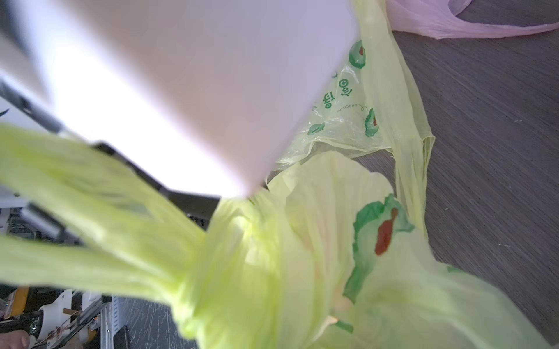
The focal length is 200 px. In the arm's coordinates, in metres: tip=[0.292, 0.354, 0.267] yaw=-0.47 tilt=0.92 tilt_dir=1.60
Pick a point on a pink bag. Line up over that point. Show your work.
Pink bag: at (424, 17)
Spot straight below the gripper: (356, 258)
Offset right in the image ~ 0.138 m
Offset up in the image ~ 0.322 m
Image right, in the arm's axes = (cos(yaw), sin(yaw)) = (cos(-0.47), sin(-0.47)) = (0.892, -0.453)
Image up, in the arm's axes = (-sin(yaw), cos(yaw)) = (0.453, 0.892)
Move = offset right * image right + offset up * image up = 0.138 * (0.892, -0.453) + 0.322 * (0.453, 0.892) = (0.269, 0.225) m
Target = tip + move = (0.292, 0.354) + (0.269, 0.225) = (0.561, 0.579) m
Length of the move = sqrt(0.269**2 + 0.225**2) = 0.351 m
Lined up to begin with (within 0.02 m)? 0.351 >= 0.02, so no
